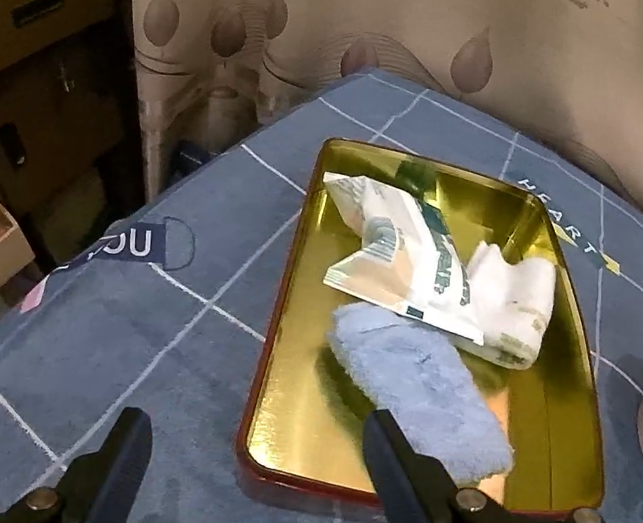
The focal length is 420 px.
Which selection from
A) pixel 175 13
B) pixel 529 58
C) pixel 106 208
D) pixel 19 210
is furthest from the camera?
pixel 106 208

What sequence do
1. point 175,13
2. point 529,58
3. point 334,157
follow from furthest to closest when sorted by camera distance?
point 175,13, point 529,58, point 334,157

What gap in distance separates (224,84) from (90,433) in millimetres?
622

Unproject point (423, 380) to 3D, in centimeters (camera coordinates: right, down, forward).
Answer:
(5.0, 5.6, 19.4)

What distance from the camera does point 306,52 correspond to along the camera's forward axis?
1.727ft

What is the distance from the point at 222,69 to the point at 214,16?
0.335 feet

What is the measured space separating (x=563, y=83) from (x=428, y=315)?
37.7cm

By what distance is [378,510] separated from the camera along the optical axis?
0.177m

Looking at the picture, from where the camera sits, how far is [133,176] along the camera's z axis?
876 millimetres

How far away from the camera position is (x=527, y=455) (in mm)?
207

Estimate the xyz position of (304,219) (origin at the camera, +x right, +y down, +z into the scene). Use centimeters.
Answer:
(-0.9, -2.3, 23.3)

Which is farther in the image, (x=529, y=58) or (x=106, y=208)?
(x=106, y=208)

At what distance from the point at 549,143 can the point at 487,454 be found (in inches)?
16.59

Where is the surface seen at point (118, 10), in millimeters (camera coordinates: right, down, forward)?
(-334, -458, 590)

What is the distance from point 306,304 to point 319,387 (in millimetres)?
53

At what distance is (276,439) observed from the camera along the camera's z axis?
19.2cm

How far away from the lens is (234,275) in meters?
0.262

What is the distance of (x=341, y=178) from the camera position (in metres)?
0.293

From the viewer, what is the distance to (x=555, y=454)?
19.9cm

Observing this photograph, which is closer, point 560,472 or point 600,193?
point 560,472

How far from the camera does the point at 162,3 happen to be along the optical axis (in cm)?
45.3

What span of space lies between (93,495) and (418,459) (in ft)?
0.236

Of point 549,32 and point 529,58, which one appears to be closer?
point 549,32
